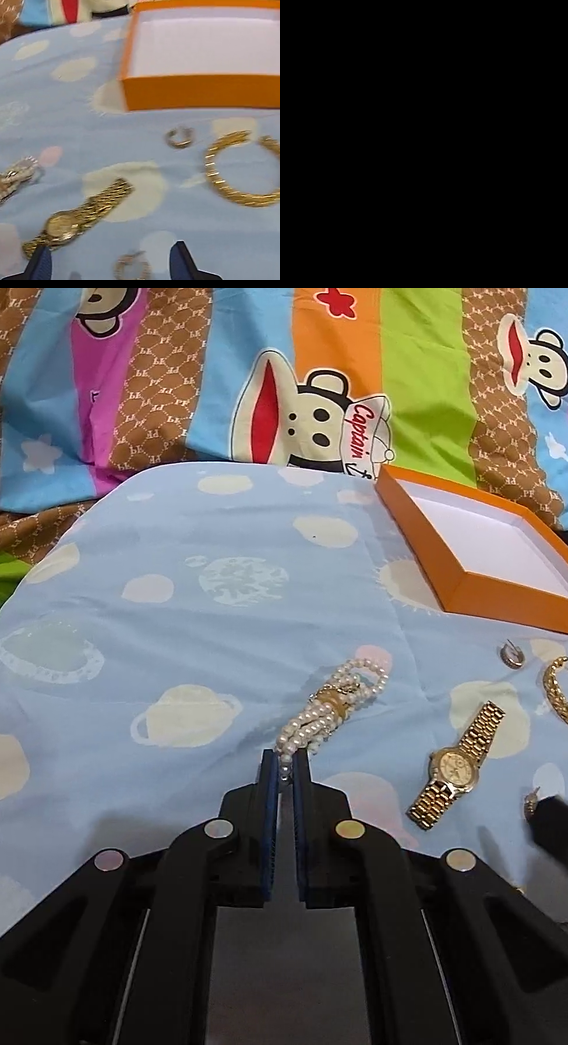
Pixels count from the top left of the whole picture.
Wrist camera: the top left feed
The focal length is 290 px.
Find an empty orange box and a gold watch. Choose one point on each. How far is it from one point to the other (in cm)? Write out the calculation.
Empty orange box: pixel (241, 92), depth ≈ 19.6 cm
Gold watch: pixel (77, 218), depth ≈ 17.6 cm
Difference in the image plane ≈ 14.9 cm
Depth difference = 19.6 - 17.6 = 2.0 cm
Total distance = √(difference in the image plane² + depth difference²) = √(14.9² + 2.0²) = 15.0 cm
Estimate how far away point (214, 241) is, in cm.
14.9
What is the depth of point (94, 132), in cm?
22.5
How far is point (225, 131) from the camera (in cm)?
19.6
